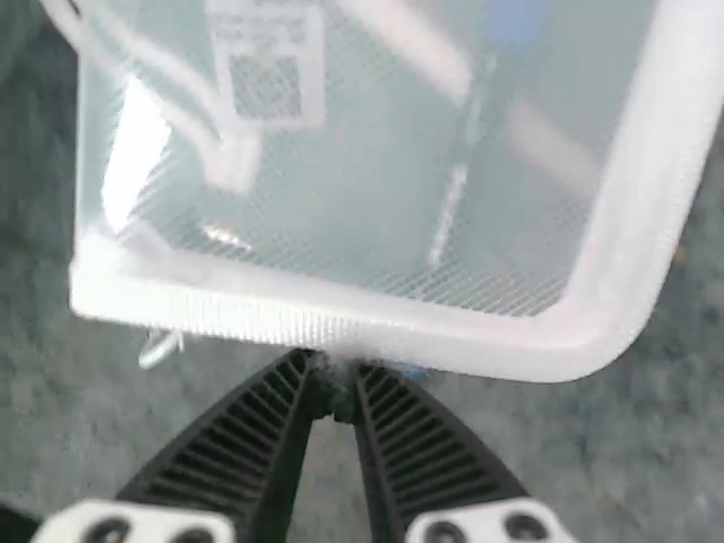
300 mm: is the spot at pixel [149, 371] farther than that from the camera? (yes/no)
no

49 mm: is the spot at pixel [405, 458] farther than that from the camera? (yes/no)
yes

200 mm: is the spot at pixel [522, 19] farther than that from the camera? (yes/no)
no

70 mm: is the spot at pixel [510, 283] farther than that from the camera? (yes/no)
yes

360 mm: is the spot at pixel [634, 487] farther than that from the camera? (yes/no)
no

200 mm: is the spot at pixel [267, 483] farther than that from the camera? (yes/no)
no

